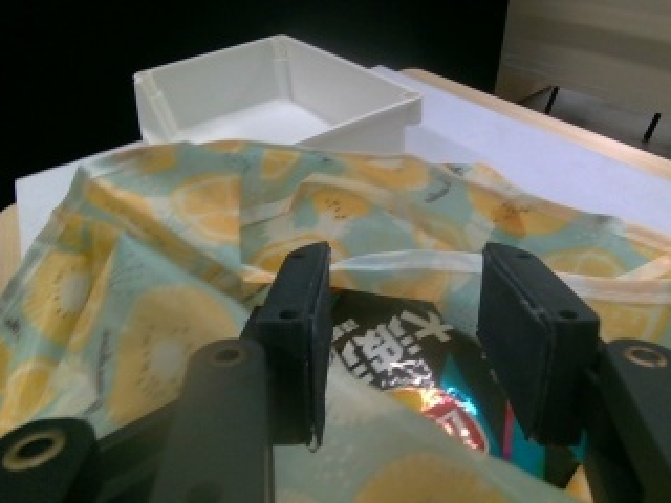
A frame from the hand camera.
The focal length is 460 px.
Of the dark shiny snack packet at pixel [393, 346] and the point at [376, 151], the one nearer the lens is the dark shiny snack packet at pixel [393, 346].
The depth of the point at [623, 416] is 5.7 cm.
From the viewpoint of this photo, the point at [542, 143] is 45.5 cm away.
